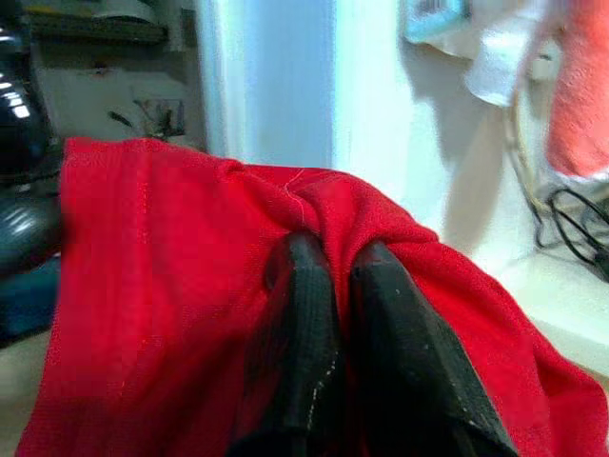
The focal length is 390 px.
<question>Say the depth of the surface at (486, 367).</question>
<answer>9.6 cm</answer>
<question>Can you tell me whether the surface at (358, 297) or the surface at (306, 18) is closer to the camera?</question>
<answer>the surface at (358, 297)</answer>
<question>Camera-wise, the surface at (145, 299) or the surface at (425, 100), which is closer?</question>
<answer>the surface at (145, 299)</answer>
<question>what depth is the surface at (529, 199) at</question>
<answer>49.3 cm</answer>
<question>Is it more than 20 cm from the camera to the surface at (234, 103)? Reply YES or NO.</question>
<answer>YES</answer>
